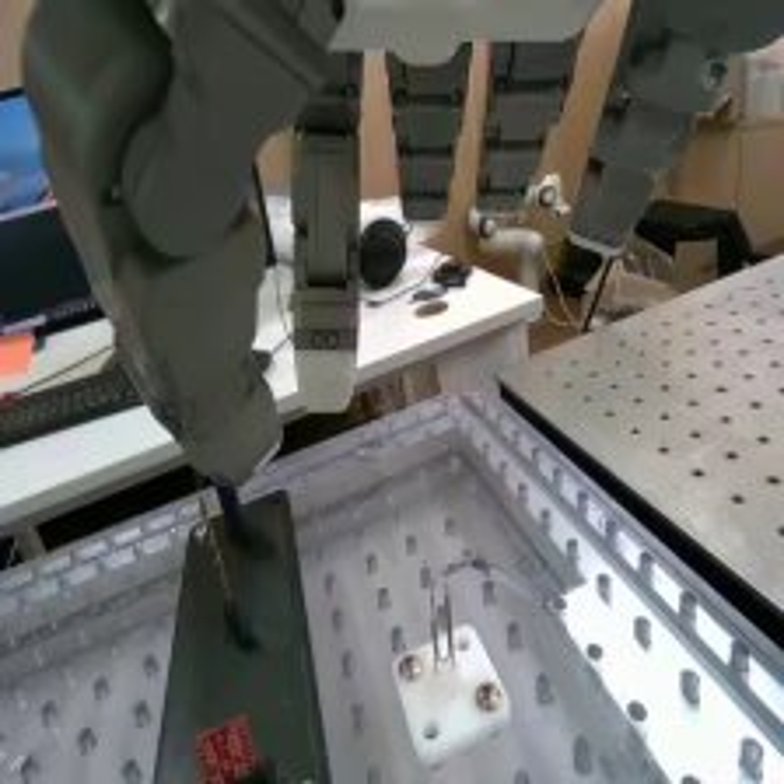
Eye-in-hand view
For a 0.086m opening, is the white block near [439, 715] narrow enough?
Yep.
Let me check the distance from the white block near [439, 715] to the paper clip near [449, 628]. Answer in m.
0.032m.
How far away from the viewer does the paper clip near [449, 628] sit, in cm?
21.5cm.
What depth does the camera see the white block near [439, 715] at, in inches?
7.4in.
